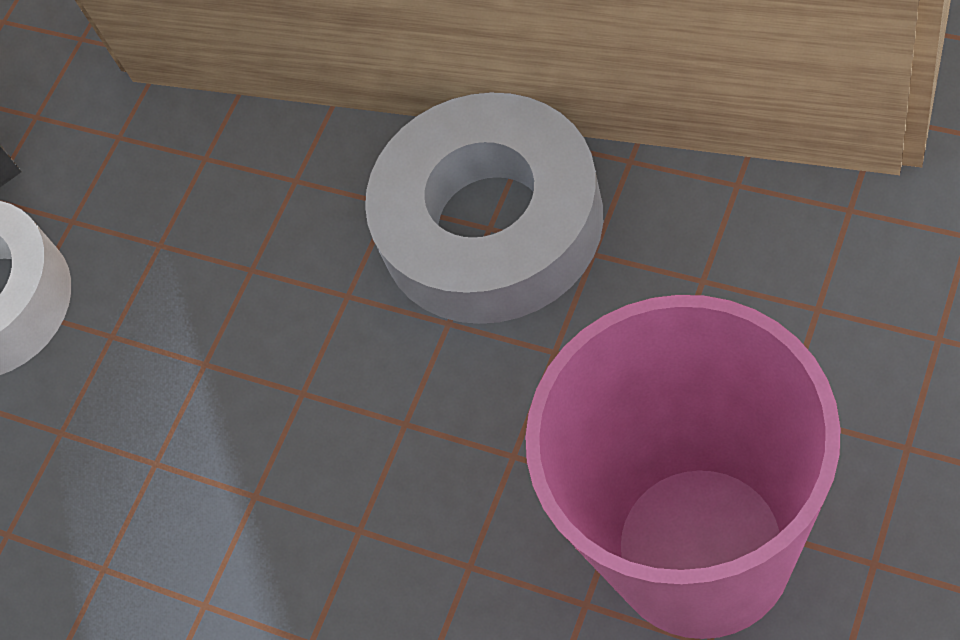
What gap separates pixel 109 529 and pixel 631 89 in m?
0.192

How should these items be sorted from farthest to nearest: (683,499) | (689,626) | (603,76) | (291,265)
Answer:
(291,265), (603,76), (683,499), (689,626)

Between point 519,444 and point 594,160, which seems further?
point 594,160

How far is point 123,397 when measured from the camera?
440mm

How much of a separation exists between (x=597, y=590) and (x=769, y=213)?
0.395 feet

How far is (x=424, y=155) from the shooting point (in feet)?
1.432

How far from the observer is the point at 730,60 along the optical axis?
1.309ft

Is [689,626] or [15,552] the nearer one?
[689,626]

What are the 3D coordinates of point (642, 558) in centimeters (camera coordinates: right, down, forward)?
(4.2, 6.1, 38.4)

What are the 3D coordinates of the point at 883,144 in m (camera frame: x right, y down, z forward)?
(0.112, -0.049, 0.414)

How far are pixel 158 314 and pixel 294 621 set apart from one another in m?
0.109

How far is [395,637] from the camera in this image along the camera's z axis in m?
0.391

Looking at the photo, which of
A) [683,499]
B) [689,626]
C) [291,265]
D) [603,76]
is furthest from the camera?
[291,265]

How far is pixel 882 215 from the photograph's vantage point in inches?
16.57

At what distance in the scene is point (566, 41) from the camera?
411mm

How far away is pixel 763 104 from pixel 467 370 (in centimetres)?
11.0

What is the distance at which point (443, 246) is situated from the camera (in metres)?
0.421

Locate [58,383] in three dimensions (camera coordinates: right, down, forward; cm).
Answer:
(-12.6, 1.9, 44.7)

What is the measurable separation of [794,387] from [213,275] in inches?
7.73

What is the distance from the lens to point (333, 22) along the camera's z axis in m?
0.433

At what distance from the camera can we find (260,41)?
45.3 cm

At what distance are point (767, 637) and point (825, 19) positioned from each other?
0.155m
